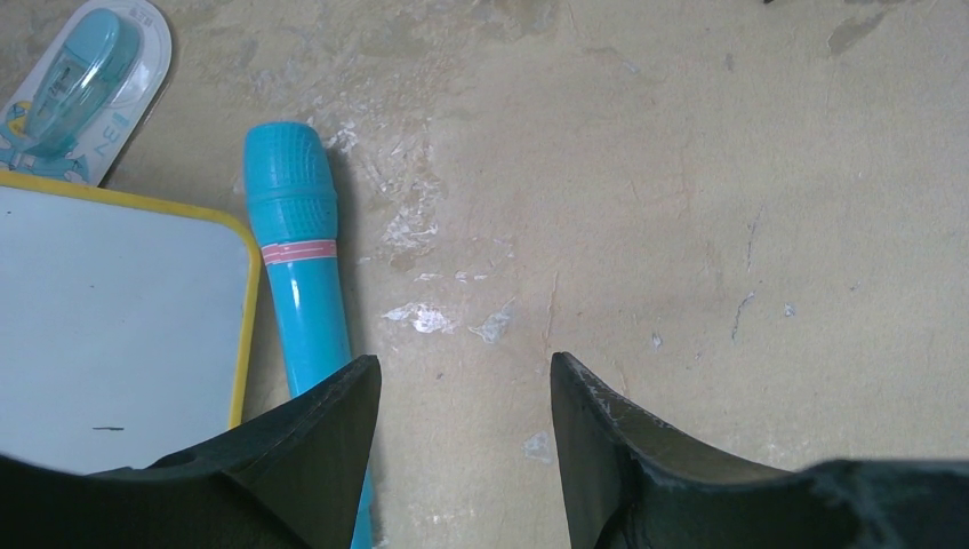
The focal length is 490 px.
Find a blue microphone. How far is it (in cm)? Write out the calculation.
Location: (290, 195)
Endpoints: (265, 263), (336, 249)
Apparent span = sqrt((336 - 265)**2 + (263 - 249)**2) = 72 px
Real span ~ 3.4 cm
Distance from the camera = focal length * real span / apparent span = 490 * 3.4 / 72 = 23.1 cm
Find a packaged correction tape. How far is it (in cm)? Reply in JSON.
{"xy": [75, 109], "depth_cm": 28.4}
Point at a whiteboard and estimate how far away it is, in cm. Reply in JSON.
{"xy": [129, 280], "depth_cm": 21.4}
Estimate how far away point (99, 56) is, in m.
0.276
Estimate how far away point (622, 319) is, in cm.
26.5
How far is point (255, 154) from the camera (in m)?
0.240
